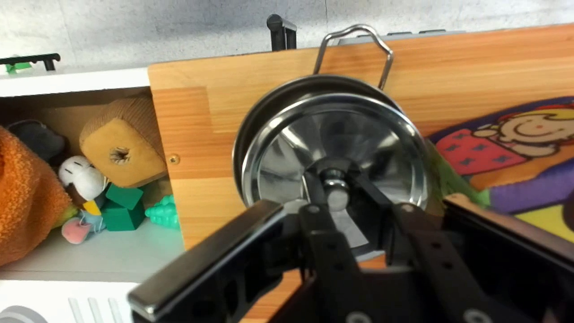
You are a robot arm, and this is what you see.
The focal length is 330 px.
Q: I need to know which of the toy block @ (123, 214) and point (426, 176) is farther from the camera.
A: The more distant is the toy block @ (123, 214).
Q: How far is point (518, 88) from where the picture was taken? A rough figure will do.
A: About 8 inches.
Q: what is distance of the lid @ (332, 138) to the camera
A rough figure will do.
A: That's 7 inches.
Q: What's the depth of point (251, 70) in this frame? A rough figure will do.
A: Close to 8 inches.
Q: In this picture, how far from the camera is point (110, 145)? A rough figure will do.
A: Estimated at 10 inches.
